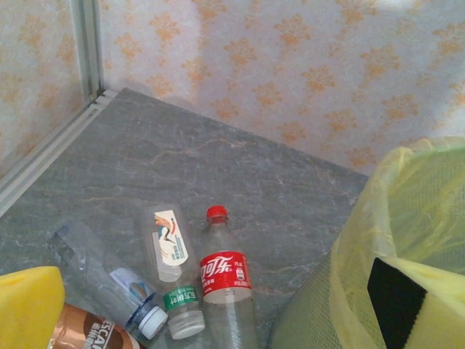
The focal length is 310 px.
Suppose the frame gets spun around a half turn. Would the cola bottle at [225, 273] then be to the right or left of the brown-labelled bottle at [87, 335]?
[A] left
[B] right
A
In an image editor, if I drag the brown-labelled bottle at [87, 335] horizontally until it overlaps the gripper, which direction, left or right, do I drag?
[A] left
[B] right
B
